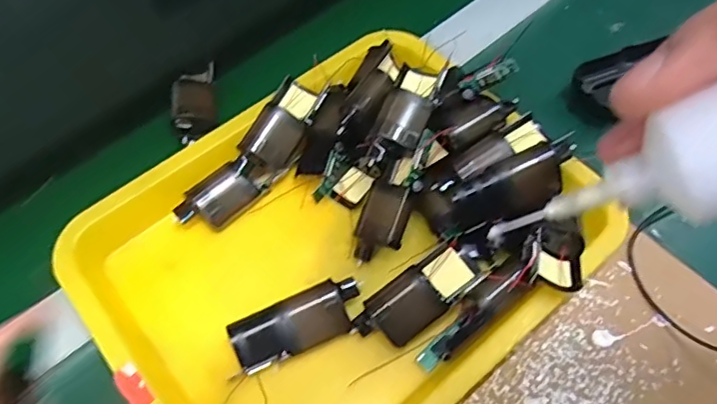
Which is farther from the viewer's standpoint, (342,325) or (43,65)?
(43,65)

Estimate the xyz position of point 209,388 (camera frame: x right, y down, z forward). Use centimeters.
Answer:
(-9.6, 11.9, 36.3)

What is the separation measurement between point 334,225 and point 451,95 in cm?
13.1

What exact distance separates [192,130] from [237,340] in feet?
0.69

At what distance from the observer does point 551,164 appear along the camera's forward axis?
0.38 m

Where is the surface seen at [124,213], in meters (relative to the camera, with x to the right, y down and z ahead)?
(-0.168, 0.008, 0.406)

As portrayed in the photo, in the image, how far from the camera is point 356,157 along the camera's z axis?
44.1cm

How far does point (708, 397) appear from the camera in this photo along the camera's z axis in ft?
1.15

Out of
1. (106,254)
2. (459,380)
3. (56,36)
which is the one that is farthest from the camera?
(56,36)

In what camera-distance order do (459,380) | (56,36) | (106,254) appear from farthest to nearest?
(56,36) > (106,254) > (459,380)

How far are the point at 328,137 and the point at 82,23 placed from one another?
657 millimetres

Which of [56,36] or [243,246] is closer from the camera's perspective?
[243,246]

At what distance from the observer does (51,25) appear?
88.0cm

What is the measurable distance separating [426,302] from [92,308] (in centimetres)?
21.7

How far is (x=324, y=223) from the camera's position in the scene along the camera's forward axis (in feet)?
1.39

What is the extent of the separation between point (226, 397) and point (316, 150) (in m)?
0.19

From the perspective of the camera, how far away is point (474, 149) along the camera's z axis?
0.40 meters

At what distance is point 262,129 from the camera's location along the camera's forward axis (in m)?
0.42

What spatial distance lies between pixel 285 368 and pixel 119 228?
15.5 centimetres

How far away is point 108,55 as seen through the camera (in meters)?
0.92

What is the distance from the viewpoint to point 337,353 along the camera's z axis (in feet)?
1.21

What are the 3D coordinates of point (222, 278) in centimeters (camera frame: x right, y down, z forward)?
(-9.9, 5.5, 41.1)

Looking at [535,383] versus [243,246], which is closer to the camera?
[535,383]
